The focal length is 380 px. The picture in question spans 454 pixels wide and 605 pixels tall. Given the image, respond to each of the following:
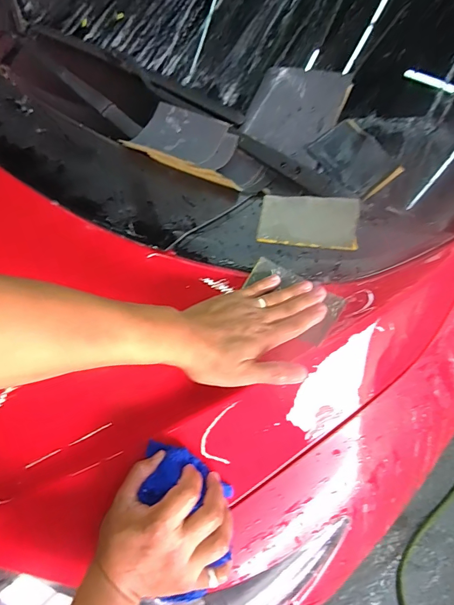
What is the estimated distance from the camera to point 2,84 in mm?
720

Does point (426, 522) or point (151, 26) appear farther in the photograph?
point (426, 522)

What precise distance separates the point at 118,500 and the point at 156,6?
0.860 meters

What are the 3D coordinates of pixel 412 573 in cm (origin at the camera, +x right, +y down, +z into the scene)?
(54.0, 80.1, 111.6)

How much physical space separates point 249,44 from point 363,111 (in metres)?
0.237

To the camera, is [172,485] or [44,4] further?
[44,4]

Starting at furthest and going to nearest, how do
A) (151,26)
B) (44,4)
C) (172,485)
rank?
(44,4) > (151,26) > (172,485)

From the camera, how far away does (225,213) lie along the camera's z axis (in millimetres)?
514

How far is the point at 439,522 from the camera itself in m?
1.218

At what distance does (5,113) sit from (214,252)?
50.7 centimetres

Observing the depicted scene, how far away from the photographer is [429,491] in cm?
128.1

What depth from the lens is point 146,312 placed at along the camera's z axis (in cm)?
35.9

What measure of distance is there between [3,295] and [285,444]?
328 mm

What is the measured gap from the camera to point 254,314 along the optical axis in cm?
41.8

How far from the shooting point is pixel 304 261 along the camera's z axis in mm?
479

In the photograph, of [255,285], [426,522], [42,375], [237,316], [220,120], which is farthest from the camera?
[426,522]

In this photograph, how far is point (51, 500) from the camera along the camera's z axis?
0.415 metres

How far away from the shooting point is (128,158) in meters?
0.583

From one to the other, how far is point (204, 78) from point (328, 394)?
1.845 ft

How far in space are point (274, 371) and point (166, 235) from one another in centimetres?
23.2

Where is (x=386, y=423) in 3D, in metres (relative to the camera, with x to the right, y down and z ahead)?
(0.190, 0.148, 0.465)

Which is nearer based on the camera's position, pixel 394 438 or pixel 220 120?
pixel 394 438

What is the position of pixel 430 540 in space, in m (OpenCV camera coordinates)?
(0.630, 0.749, 1.196)
